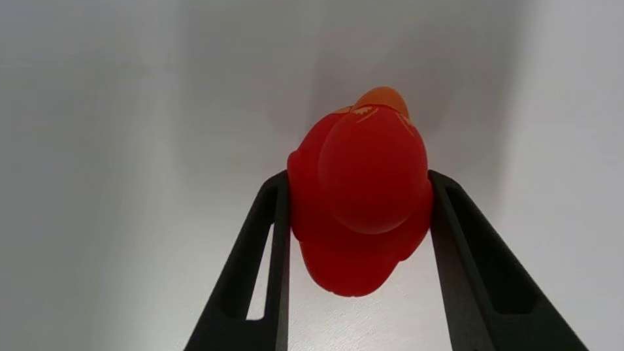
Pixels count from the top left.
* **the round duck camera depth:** 98 millimetres.
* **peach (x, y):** No peach visible.
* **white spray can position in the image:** Can't see any white spray can.
